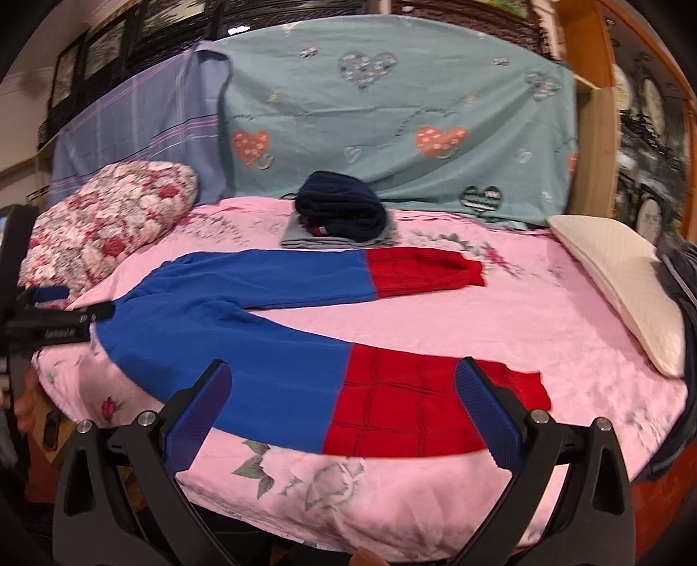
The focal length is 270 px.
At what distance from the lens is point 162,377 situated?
232mm

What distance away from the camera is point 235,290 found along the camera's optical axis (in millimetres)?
403

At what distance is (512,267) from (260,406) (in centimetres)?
59.0

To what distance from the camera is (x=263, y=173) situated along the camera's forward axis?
0.808 meters

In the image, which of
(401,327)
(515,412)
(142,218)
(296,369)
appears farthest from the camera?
(142,218)

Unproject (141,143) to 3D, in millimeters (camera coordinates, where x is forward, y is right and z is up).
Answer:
(738, -828, 572)

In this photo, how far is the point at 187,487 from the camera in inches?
5.44

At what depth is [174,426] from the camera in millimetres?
60

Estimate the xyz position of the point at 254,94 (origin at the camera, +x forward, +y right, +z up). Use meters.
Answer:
(0.653, -0.285, 0.598)

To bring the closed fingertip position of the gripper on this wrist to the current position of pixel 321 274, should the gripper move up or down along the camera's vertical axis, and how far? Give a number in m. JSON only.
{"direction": "up", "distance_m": 0.052}

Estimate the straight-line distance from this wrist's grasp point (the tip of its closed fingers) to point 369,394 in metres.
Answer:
0.134

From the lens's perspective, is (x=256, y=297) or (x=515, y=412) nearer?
(x=515, y=412)

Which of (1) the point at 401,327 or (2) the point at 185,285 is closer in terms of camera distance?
(1) the point at 401,327

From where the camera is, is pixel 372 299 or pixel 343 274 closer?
pixel 372 299

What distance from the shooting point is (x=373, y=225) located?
1.792 ft

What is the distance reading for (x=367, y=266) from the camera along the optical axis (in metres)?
0.487

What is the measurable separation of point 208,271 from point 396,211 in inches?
20.92

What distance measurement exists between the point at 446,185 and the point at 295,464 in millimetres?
792

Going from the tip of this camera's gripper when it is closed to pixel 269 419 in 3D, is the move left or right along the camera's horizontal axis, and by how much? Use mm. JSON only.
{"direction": "left", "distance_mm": 69}

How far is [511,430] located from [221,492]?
201mm

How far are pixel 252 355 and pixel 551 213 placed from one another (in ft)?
3.171

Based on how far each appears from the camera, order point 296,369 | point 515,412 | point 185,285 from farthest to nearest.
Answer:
point 185,285 → point 296,369 → point 515,412

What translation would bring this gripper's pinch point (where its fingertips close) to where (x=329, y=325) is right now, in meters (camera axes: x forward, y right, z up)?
(0.227, -0.023, -0.019)

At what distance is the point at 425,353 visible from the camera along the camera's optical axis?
31.1cm

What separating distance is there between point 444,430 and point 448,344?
0.142 metres

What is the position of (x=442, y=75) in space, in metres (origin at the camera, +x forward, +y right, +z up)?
(0.573, 0.288, 0.618)

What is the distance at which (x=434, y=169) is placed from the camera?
0.724 metres
